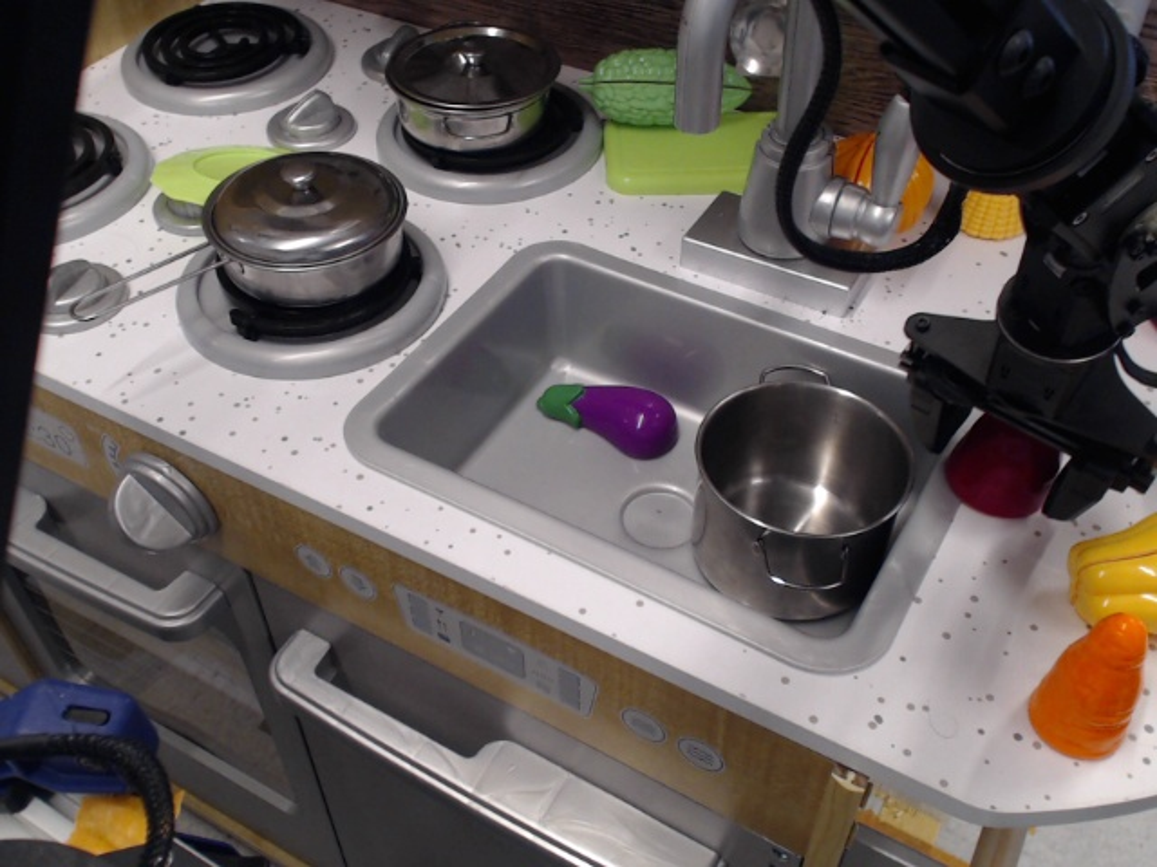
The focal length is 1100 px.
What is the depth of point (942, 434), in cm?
46.0
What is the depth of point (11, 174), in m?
0.119
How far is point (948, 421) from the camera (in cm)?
45.5
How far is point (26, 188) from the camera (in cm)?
12.1
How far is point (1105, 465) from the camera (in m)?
0.399
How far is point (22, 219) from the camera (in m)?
0.123
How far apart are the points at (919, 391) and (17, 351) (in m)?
0.362
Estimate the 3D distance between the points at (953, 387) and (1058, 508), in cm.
6.5
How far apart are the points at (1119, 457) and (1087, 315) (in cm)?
8.2
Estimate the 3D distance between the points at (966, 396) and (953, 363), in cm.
2.4
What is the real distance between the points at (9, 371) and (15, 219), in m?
0.020
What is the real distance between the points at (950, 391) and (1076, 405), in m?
0.047
